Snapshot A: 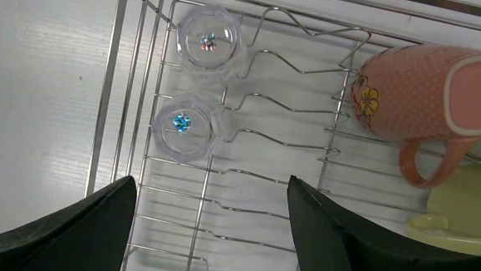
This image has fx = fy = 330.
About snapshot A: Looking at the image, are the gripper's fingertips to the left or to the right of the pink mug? Left
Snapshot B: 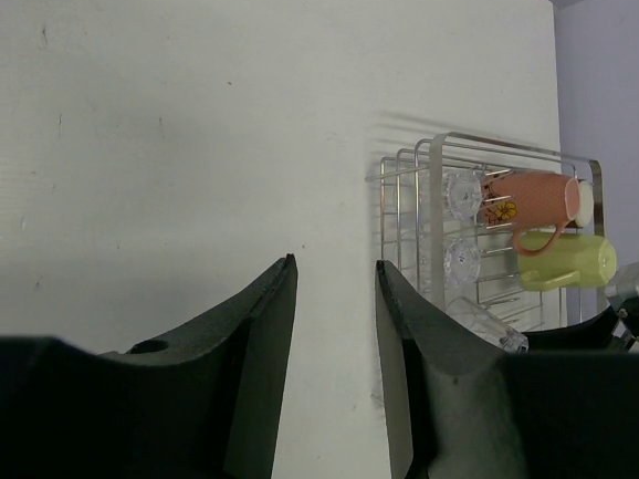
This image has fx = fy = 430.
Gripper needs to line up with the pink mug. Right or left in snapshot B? Right
